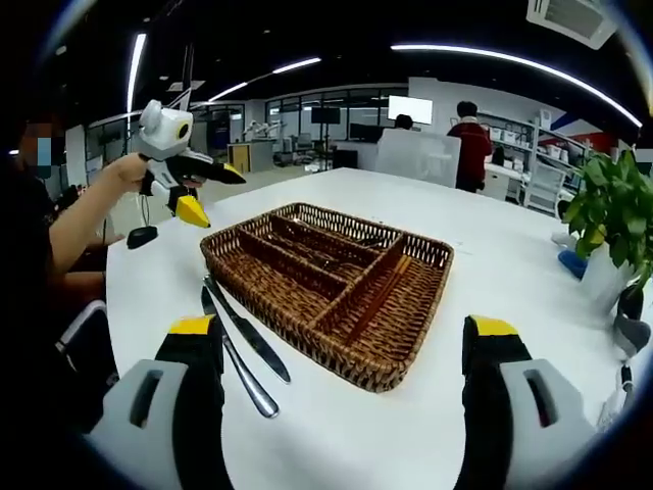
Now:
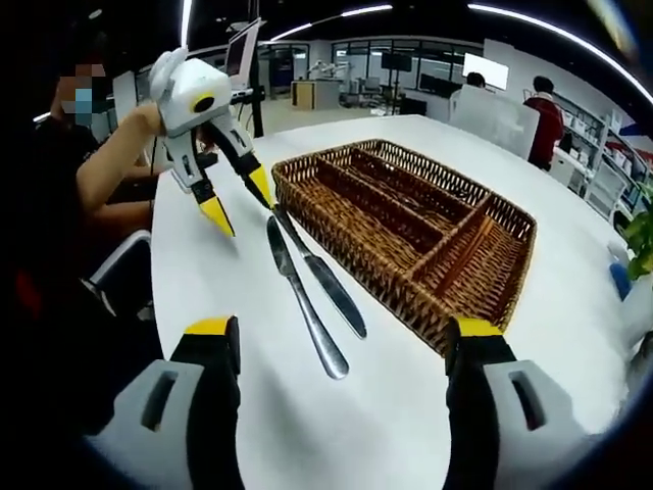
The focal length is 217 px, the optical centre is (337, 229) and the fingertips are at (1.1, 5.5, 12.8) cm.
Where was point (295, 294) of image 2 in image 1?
[227, 350]
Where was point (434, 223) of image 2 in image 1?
[344, 274]
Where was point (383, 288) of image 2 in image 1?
[297, 338]
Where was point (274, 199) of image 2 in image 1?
[206, 270]
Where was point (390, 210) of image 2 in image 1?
[301, 270]
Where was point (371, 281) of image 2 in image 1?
[287, 334]
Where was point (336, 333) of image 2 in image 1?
[263, 380]
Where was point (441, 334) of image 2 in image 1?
[355, 370]
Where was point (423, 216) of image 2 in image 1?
[331, 271]
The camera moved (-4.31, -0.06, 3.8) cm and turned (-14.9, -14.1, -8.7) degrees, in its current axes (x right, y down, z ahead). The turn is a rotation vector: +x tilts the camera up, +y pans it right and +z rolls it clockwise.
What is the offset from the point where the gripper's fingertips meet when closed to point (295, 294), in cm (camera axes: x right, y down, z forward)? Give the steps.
In image 1: (227, 350)
Lens distortion: too large to triangulate
Depth ≈ 20.6 cm
Right of the camera ≈ -4.1 cm
Down from the camera ≈ 6.5 cm
Offset = (right, down, depth) - fingertips = (-4.1, 6.5, 20.6) - (1.1, 5.5, 12.8) = (-5.2, 1.0, 7.8) cm
Is that point where the fingertips would close? no
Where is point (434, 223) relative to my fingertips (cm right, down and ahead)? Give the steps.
In image 1: (344, 274)
Lens distortion: too large to triangulate
Depth ≈ 28.5 cm
Right of the camera ≈ 13.7 cm
Down from the camera ≈ -0.9 cm
Offset = (right, down, depth) - fingertips = (13.7, -0.9, 28.5) - (1.1, 5.5, 12.8) = (12.6, -6.4, 15.7) cm
Is that point where the fingertips would close? no
